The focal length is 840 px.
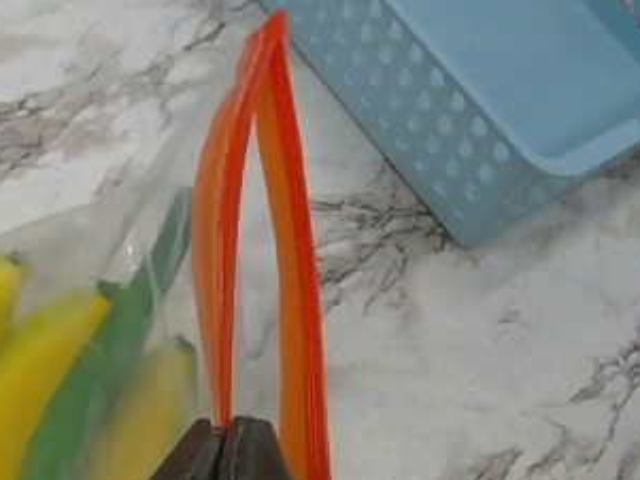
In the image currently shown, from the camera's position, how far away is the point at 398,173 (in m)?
0.44

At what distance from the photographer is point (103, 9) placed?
444 millimetres

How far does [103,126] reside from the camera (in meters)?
0.41

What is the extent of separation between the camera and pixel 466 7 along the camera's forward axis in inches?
20.27

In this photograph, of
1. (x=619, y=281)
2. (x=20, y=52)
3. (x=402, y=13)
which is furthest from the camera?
(x=619, y=281)

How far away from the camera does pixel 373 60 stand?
40.9 centimetres

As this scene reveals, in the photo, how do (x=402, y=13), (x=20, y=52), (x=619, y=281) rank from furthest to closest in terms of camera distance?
(x=619, y=281) → (x=20, y=52) → (x=402, y=13)

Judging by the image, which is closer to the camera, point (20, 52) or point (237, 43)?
point (20, 52)

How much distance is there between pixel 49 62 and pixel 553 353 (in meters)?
0.29

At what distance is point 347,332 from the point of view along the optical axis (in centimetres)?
38.4

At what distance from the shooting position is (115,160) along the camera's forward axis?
0.40 meters

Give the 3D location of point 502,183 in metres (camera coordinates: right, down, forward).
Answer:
(0.080, -0.024, 0.376)

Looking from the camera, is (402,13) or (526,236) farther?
(526,236)

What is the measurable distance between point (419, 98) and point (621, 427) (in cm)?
18.3

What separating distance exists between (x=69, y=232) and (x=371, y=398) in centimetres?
15.4

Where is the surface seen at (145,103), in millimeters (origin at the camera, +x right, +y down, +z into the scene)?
(-87, -68, 420)

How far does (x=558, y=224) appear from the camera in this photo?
452 millimetres

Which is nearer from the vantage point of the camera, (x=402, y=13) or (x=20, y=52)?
(x=402, y=13)

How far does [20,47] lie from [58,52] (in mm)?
19

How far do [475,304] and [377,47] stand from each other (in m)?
0.13

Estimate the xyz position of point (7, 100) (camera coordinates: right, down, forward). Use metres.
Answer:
(-0.150, -0.066, 0.400)

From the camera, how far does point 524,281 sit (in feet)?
1.40

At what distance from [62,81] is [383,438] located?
23.2cm
